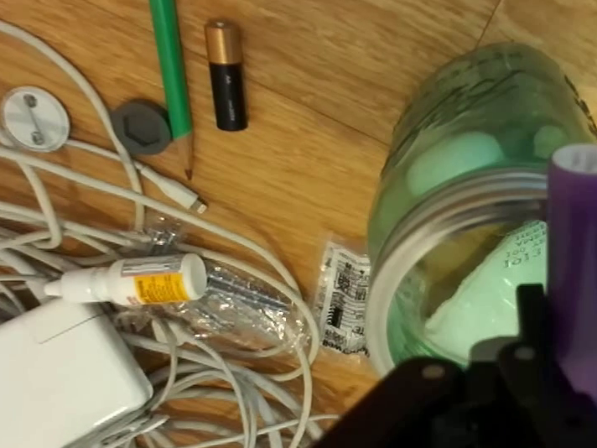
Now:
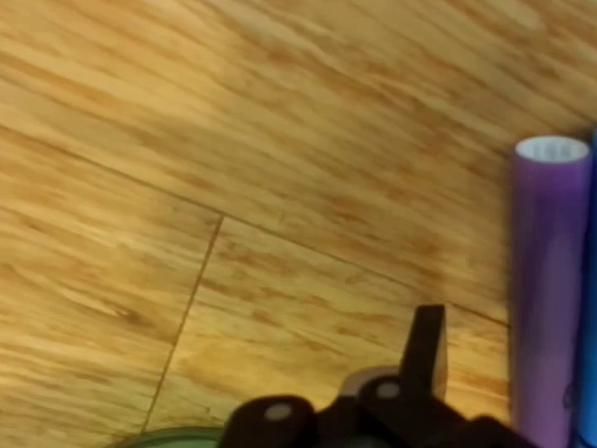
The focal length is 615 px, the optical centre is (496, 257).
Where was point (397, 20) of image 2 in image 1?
out of view
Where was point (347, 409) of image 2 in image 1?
on the gripper
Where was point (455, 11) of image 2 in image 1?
out of view
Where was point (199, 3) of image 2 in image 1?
out of view
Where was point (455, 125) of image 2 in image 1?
out of view
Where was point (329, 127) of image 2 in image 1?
out of view
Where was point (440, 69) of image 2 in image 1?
out of view
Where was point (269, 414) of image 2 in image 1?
on the gripper
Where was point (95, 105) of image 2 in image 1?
out of view
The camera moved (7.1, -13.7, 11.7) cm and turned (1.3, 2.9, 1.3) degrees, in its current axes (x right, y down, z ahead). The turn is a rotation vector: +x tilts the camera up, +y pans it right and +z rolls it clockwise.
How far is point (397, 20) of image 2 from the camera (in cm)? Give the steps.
Same point in image 1: out of view, so can't triangulate
Depth by eye ~ 12.8 cm
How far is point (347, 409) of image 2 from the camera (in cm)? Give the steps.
Same point in image 1: it moves with the camera, so can't triangulate
Depth by eye ~ 11.6 cm
